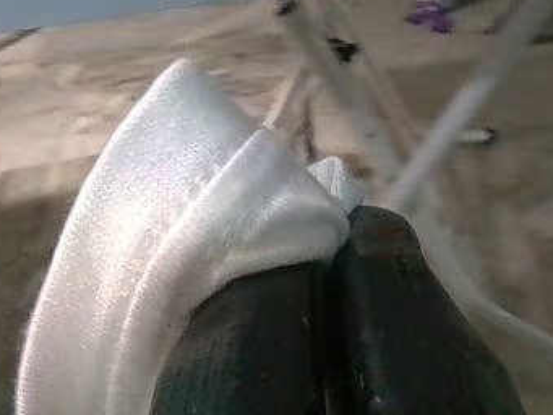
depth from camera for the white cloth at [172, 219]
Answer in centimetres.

Maybe 7 cm.

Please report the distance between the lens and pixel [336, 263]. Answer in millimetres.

72 mm, roughly.

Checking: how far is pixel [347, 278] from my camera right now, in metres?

Depth: 0.07 m.

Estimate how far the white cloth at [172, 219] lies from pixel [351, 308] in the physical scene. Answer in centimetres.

~2 cm

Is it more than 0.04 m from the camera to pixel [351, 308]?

Yes.

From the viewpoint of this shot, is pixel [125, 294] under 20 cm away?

Yes.

